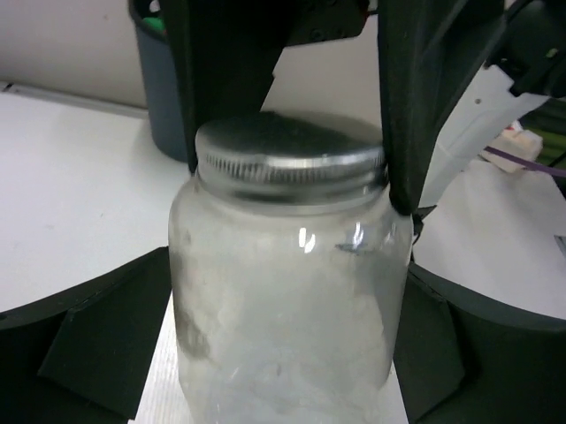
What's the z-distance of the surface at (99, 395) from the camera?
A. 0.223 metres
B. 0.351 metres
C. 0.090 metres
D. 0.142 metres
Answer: C.
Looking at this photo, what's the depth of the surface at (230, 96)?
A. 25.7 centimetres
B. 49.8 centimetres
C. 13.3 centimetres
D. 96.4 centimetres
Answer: C.
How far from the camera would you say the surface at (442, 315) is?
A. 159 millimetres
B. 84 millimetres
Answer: B.
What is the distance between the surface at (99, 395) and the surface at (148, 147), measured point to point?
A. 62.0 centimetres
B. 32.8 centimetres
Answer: A.
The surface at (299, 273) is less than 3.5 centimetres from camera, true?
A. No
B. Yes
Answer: A.
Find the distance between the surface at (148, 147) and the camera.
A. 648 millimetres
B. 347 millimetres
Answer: A.
